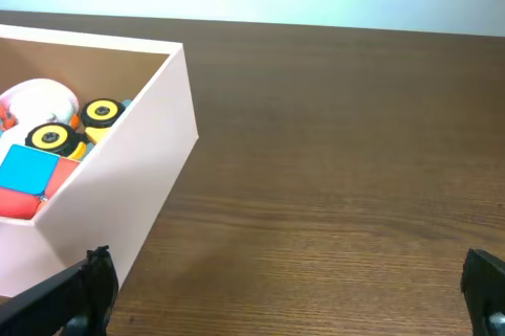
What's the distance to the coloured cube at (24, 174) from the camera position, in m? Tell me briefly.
In this image, the depth of the coloured cube at (24, 174) is roughly 0.181m.
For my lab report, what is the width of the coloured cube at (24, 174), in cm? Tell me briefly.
The coloured cube at (24, 174) measures 2.6cm across.
